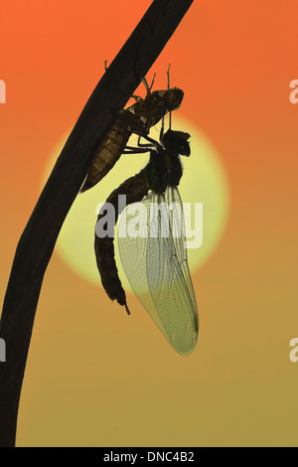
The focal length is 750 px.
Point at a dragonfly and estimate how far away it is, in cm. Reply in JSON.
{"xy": [153, 241], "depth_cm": 19.4}
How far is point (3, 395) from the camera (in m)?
0.121
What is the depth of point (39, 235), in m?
0.120
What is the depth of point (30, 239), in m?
0.120
